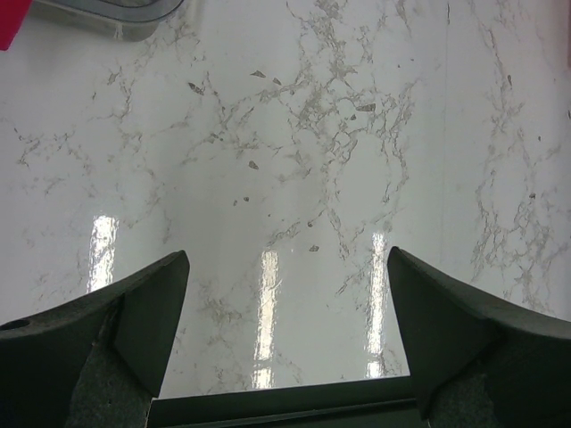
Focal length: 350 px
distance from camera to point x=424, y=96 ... 41.8 cm
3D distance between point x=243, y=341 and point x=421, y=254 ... 22.6 cm
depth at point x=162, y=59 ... 31.4 cm
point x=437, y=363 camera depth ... 10.0 cm
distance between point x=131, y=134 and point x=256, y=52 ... 14.6 cm
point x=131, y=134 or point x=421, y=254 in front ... point x=131, y=134
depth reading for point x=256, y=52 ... 34.6 cm
